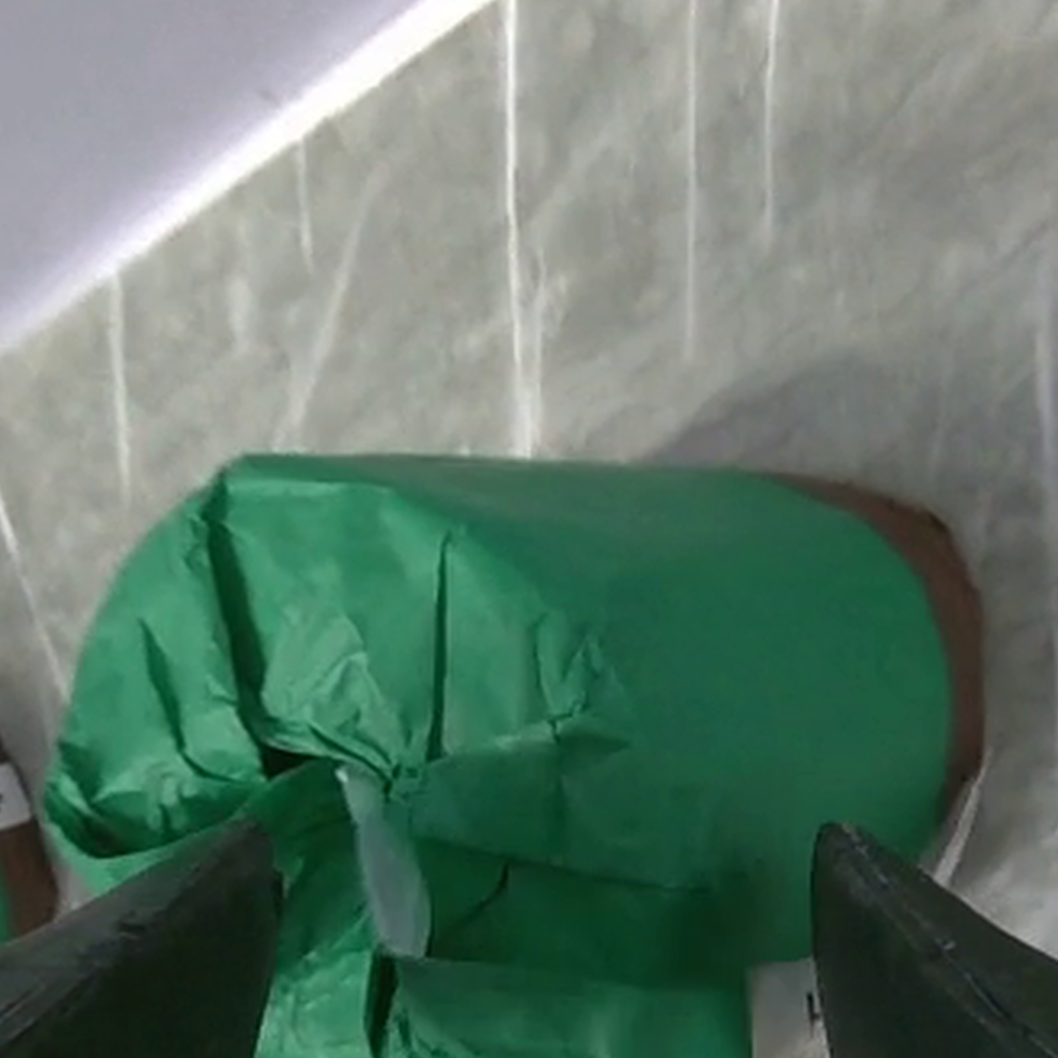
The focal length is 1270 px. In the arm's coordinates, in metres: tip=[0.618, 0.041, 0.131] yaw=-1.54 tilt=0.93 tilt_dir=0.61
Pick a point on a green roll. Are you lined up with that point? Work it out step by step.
Green roll: at (541, 718)
Where the gripper would land if lowered straight down: (539, 854)
Gap right in the image ≈ 0.002 m
Gap up in the image ≈ 0.017 m
Image right, in the arm's axes = (cos(yaw), sin(yaw)) = (cos(-1.54), sin(-1.54)) = (0.031, -1.000)
Image up, in the arm's axes = (-sin(yaw), cos(yaw)) = (1.000, 0.031)
Move = gap right · image right + gap up · image up = 0.002 · (0.031, -1.000) + 0.017 · (1.000, 0.031) = (0.017, -0.001) m
New position = tip + move = (0.618, 0.041) + (0.017, -0.001) = (0.635, 0.040) m
Length of the move = √(0.017² + (-0.001)²) = 0.017 m
Lined up (within 0.02 m)? 0.017 < 0.02, so yes
